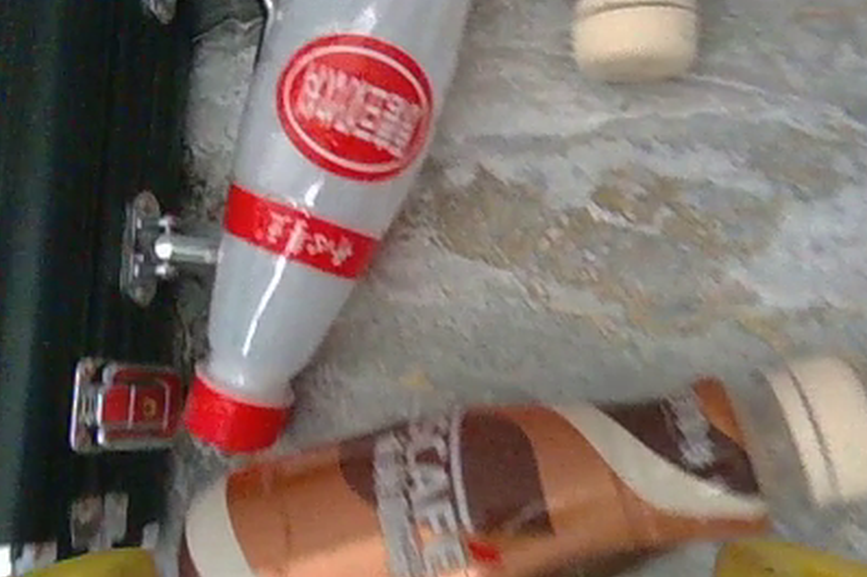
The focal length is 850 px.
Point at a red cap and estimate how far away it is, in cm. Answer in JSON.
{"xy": [238, 414], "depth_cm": 24.8}
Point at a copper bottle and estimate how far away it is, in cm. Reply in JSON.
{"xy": [469, 536], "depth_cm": 18.5}
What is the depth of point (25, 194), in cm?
24.6
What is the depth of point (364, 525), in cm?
19.2
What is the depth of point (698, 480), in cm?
18.4
